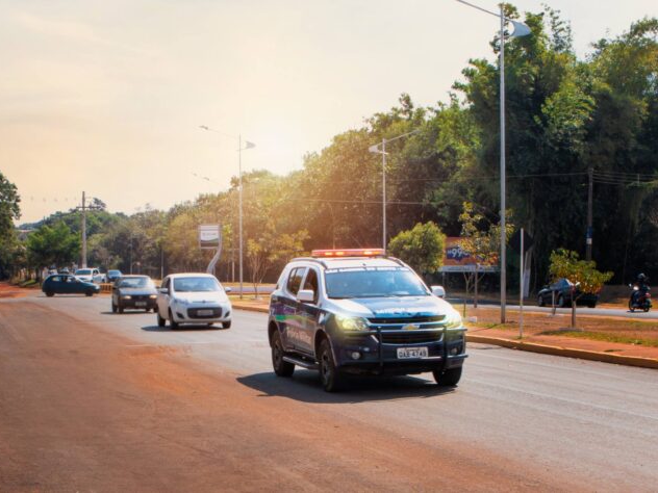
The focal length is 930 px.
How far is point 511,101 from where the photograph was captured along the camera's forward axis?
54239mm

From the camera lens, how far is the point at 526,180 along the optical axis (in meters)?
54.6

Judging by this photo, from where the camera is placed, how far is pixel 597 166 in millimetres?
54656

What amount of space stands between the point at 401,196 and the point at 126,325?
48.5 metres

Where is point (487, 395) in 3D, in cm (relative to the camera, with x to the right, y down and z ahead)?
(215, 202, 1259)

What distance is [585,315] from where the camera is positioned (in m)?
33.2

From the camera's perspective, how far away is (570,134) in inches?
2084

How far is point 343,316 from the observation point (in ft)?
42.1

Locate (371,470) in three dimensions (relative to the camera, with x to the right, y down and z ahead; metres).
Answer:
(0.35, 1.86, 7.70)

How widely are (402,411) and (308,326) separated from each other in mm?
3135

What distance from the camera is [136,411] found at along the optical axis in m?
11.4

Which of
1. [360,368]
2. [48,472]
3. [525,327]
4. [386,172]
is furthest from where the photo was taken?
[386,172]

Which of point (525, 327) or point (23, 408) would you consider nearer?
point (23, 408)

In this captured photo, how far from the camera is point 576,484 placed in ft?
23.4

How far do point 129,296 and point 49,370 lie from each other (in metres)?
23.2

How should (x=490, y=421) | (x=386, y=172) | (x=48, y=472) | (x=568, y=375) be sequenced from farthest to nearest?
(x=386, y=172) > (x=568, y=375) > (x=490, y=421) > (x=48, y=472)

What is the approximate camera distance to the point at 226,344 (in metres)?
21.9

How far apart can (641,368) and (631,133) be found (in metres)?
41.5

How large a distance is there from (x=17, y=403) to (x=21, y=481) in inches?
199

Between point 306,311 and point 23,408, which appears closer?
point 23,408

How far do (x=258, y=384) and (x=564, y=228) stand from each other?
43.8 m

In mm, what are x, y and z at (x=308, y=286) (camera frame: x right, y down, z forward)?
(-317, 625, 14520)

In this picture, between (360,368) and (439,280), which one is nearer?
(360,368)
